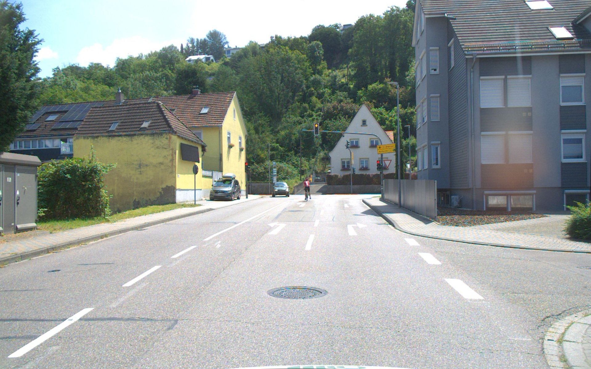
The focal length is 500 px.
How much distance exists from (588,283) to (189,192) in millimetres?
30788

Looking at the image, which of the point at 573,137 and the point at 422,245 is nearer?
the point at 422,245

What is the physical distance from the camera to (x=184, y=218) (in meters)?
22.1

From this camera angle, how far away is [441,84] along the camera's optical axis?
1142 inches

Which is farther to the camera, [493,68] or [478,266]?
[493,68]

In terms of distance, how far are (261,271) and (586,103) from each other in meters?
21.8

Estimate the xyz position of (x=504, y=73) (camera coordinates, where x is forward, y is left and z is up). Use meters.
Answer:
(24.39, -10.02, 5.08)

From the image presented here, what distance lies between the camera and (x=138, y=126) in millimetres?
35476

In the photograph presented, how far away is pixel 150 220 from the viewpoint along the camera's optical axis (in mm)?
18956

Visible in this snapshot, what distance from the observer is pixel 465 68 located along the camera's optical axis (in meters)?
24.7

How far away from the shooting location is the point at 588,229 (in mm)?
13011

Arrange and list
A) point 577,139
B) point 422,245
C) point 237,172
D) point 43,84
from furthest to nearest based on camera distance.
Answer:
point 237,172 > point 577,139 > point 43,84 > point 422,245

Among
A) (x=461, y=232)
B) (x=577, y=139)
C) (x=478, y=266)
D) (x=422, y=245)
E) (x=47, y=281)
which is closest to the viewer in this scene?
(x=47, y=281)

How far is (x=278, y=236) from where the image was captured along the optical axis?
561 inches

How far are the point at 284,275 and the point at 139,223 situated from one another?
11.3 metres

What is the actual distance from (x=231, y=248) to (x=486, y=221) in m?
10.3

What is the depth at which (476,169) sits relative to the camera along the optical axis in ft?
80.3

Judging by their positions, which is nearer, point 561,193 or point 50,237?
point 50,237

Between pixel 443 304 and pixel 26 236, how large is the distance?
12.3 meters

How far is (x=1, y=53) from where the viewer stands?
1182cm

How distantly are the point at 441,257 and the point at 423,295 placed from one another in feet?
12.2

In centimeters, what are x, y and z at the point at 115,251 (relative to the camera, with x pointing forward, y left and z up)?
(1179, 438, -157)

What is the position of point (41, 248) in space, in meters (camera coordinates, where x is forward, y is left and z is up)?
(11.71, 6.11, -1.51)
